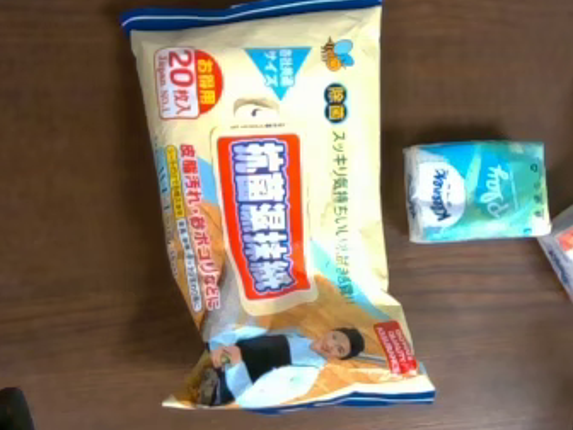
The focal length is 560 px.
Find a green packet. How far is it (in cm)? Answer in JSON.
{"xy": [474, 180], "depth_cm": 30.0}
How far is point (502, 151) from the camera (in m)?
0.30
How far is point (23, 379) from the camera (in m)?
0.29
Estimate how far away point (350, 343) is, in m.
0.28
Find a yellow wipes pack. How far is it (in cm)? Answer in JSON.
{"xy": [260, 69], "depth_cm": 28.0}
